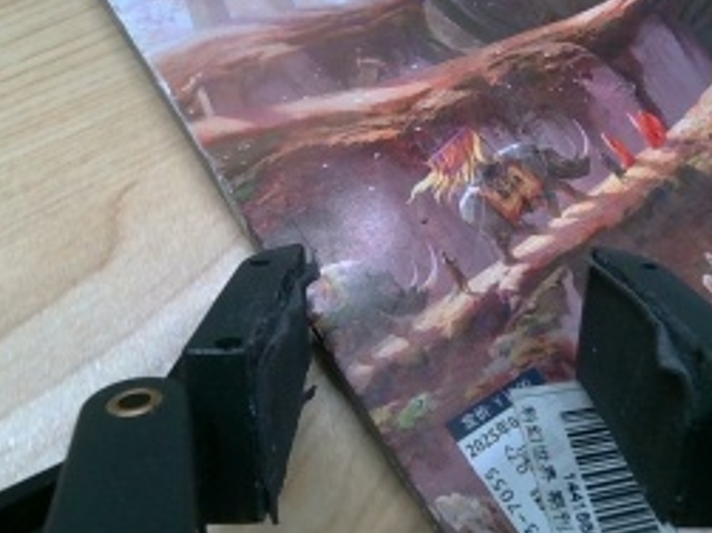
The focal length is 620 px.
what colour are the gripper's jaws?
black
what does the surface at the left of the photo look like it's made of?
light wood
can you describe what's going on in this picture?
a gripper's two jaws are open over a glossy book or magazine lying on a pale table. its cover has a painted fantasy-looking scene with big tusked animals walking along a winding path, and there's a barcode sticker near the bottom.
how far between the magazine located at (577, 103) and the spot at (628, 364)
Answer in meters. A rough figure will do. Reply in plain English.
Measured in 3D, the distance from the magazine located at (577, 103) to the spot at (628, 364) is 0.07 meters.
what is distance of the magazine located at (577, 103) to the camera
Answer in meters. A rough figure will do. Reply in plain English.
Measured from the camera, the magazine located at (577, 103) is 0.13 meters away.
